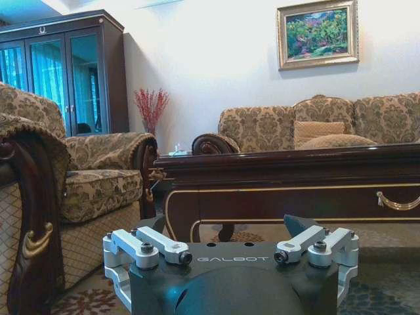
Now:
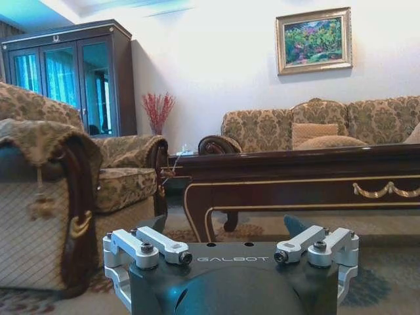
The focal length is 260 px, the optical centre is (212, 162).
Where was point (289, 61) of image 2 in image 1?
[291, 55]
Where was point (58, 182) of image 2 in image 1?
[6, 189]
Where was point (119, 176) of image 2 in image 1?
[92, 180]
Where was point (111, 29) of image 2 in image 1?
[100, 20]
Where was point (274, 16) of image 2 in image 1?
[275, 7]
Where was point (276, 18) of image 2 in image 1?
[277, 9]
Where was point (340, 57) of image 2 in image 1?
[346, 51]
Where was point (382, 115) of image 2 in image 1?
[392, 112]
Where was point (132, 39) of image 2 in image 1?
[125, 31]
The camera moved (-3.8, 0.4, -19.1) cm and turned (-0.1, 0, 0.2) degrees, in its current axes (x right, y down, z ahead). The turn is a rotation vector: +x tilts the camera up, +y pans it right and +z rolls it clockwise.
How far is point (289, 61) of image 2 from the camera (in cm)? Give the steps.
Same point in image 1: (291, 55)
Lens distortion: small
With the camera's turn undone = (291, 55) rotated by (0.1, 0, -0.2) degrees = (291, 54)
Disparity in y = 54 - 61 = -7 px, too small to triangulate
Depth: about 295.1 cm
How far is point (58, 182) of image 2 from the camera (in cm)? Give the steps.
Same point in image 1: (6, 189)
Lens distortion: small
With the camera's turn undone = (6, 189) rotated by (0.1, 0, -0.2) degrees = (6, 189)
Disparity in x = 6 - 58 = -52 px
Pixels from centre = 6 - 212 = -206 px
Depth = (focal length * move right - pixels from centre * move ahead) / disparity = (260 * (-3.8) - (-206) * (-19.1)) / (-52) = (-988 - 3934.6) / (-52) = -4922.6 / (-52) = 94.7 cm
